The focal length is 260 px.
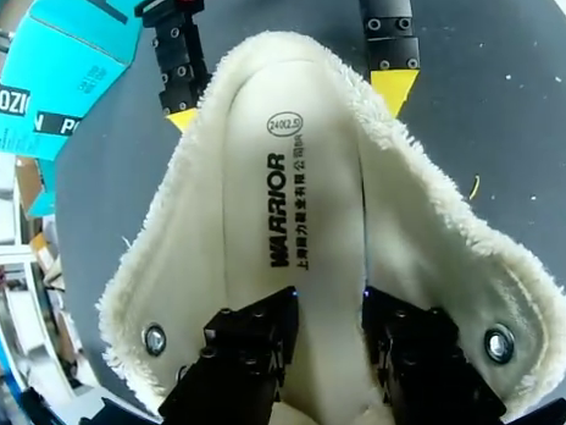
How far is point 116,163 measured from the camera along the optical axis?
8.22 inches

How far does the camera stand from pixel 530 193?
0.285 feet

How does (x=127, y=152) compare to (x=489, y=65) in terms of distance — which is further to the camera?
(x=127, y=152)

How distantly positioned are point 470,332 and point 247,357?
0.067 metres

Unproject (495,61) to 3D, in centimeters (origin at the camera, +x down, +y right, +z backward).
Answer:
(-8.7, 11.7, -9.0)

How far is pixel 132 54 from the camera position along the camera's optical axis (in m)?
0.210

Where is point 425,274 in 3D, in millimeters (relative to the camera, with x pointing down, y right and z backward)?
(21, 46, -74)

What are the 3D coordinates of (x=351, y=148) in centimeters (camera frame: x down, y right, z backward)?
(-2.6, 2.8, -10.1)

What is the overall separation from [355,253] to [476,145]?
3.25 inches

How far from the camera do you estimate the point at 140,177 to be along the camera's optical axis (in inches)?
7.51

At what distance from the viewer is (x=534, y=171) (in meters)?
0.085

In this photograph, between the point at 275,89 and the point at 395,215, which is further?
the point at 275,89

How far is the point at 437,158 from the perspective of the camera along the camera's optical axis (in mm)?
108

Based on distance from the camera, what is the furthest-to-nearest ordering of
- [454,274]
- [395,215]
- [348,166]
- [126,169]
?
[126,169], [348,166], [395,215], [454,274]

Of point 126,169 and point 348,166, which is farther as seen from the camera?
point 126,169

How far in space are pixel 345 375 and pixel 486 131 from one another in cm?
14.2

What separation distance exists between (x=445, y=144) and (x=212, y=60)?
0.166 meters

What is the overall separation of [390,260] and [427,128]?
7.1 centimetres

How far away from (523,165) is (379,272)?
0.097 metres

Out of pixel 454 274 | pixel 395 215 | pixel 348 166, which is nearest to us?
pixel 454 274

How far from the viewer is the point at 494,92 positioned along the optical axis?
93mm

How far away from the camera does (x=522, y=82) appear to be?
84 mm

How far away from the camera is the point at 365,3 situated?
0.233 feet
